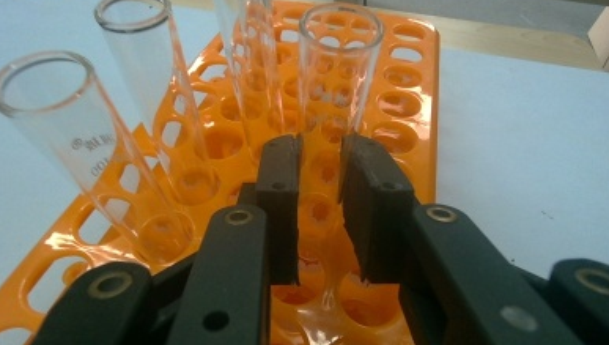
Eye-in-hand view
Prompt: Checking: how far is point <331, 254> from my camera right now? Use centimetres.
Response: 9.6cm.

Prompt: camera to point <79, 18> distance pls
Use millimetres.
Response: 304mm.

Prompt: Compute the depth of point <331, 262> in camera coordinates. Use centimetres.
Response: 9.6cm.

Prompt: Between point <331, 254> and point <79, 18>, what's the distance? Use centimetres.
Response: 34.1cm.

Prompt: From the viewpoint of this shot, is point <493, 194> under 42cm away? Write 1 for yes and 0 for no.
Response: 1

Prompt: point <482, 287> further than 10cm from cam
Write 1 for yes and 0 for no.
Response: 0

